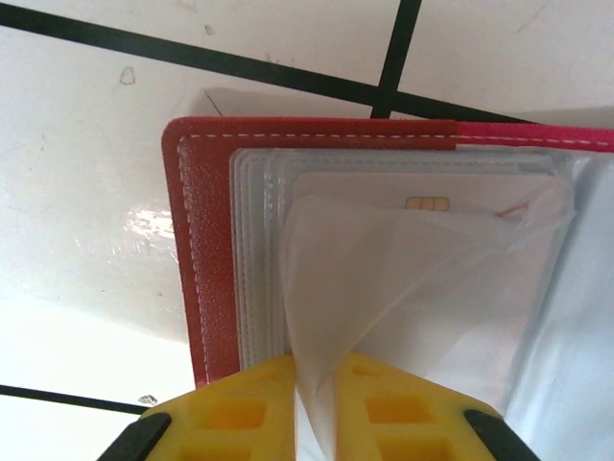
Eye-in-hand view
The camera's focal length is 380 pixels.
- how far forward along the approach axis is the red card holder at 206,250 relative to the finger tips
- roughly 0.007 m
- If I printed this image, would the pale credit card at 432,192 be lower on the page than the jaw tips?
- no
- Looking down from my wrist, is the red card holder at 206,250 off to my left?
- yes
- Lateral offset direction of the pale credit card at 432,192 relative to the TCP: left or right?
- right
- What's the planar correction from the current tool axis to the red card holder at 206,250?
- 0.025 m left; 0.031 m up
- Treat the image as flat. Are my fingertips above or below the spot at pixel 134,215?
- below
